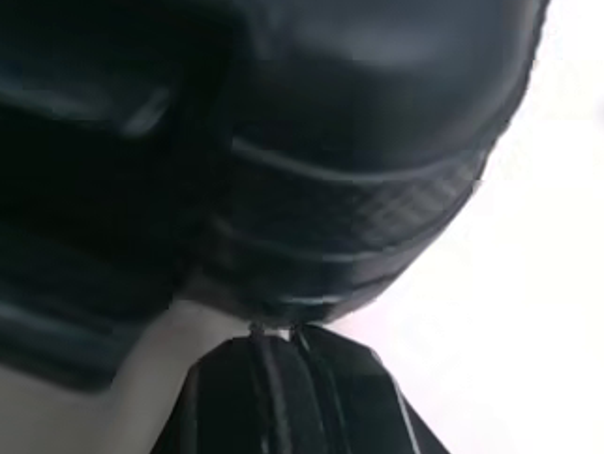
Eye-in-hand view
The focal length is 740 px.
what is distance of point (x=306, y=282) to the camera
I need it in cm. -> 6.8 cm.
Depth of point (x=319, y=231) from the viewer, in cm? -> 6.1 cm.
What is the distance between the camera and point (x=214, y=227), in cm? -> 6.3 cm.
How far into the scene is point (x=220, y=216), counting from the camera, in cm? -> 6.1 cm.
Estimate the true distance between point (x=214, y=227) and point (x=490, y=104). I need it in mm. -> 24 mm.
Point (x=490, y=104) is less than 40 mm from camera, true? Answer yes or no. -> No.
